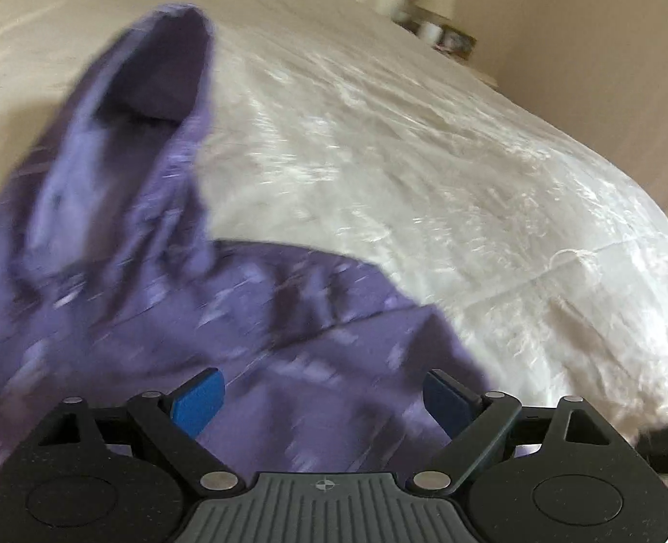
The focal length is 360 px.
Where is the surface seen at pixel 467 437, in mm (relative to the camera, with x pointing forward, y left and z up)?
(71, -30, -37)

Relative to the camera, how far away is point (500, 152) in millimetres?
401

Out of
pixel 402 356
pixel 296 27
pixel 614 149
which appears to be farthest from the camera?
pixel 614 149

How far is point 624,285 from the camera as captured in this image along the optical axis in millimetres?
314

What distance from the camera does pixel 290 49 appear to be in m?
0.550

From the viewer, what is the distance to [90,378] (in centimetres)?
16.1

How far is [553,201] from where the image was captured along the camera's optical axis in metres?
0.357

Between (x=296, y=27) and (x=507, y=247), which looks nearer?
(x=507, y=247)

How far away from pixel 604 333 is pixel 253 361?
324mm

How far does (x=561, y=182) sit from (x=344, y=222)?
299mm

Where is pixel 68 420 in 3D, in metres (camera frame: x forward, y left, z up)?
(0.070, 0.071, -0.038)

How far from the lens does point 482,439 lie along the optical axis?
70 millimetres

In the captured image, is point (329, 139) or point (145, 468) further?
point (329, 139)

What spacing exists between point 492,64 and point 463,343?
1.875 m

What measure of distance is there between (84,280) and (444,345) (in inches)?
9.54

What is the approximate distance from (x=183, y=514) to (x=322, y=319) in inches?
6.89

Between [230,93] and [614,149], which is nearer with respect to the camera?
[230,93]

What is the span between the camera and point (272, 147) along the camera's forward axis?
0.344m

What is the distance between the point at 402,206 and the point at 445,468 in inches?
11.39

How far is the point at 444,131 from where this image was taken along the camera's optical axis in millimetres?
435

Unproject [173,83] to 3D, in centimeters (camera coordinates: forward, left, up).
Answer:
(26.4, 14.0, 16.8)

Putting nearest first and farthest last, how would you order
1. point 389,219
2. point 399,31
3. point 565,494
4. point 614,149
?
1. point 565,494
2. point 389,219
3. point 399,31
4. point 614,149

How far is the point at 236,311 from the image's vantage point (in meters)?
0.216
